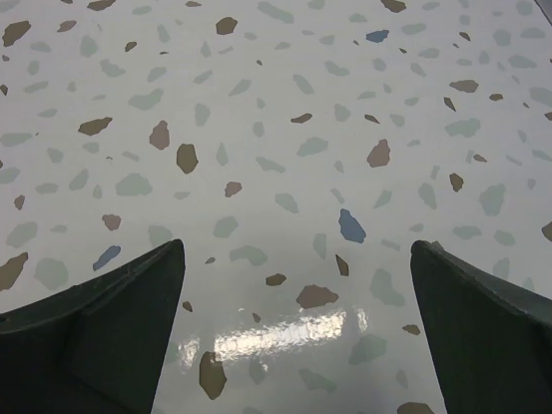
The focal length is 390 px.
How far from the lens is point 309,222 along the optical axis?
0.714 feet

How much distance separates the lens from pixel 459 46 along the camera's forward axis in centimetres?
28.1

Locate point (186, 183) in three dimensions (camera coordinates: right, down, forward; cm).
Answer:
(-5.1, -1.4, 22.7)

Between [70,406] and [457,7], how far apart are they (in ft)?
1.14

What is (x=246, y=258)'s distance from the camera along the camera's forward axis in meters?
0.21

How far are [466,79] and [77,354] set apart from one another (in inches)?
11.09

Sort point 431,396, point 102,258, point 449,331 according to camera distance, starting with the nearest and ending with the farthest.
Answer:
point 449,331, point 431,396, point 102,258

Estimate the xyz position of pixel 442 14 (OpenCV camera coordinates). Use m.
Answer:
(0.130, -0.150, 0.295)

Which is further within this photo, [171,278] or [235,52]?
[235,52]

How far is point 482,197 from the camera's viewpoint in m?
0.23

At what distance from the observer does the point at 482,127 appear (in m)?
0.25

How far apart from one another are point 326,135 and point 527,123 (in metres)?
0.14

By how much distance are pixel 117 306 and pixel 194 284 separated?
0.347 ft

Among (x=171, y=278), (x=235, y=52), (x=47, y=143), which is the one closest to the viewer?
(x=171, y=278)

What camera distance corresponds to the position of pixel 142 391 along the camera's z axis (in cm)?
11.2

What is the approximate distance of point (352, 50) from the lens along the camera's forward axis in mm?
275

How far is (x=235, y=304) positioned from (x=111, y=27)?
8.37 inches

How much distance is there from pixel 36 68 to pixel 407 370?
11.21 inches

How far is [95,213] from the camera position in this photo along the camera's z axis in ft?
0.71

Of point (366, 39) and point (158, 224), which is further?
point (366, 39)

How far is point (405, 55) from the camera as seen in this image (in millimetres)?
274

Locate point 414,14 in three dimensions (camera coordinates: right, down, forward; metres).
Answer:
(0.107, -0.149, 0.294)

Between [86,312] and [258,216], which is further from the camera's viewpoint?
[258,216]
